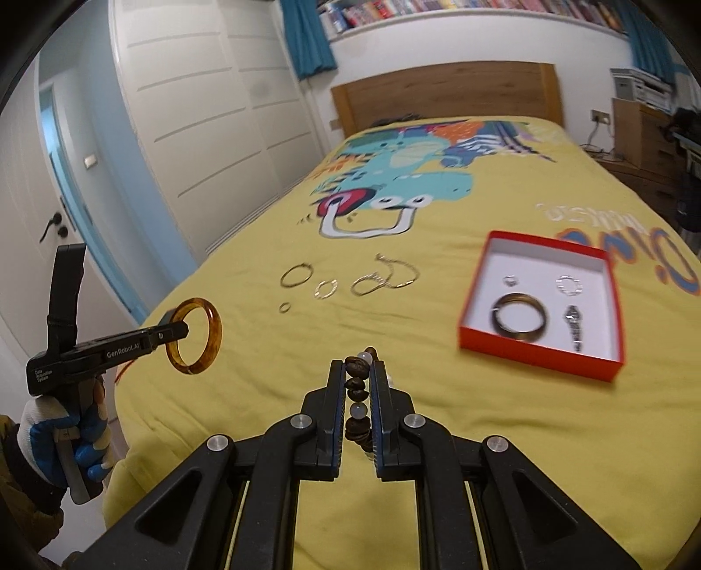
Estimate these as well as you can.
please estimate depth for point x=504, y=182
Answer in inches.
Approximately 24.2 inches.
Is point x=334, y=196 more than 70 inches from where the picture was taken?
No.
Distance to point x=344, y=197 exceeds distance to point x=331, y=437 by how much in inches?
Approximately 27.8 inches.
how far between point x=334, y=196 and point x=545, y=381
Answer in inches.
Approximately 30.4 inches.
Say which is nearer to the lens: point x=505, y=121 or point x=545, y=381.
Point x=545, y=381.
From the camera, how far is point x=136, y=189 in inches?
Approximately 35.1 inches.
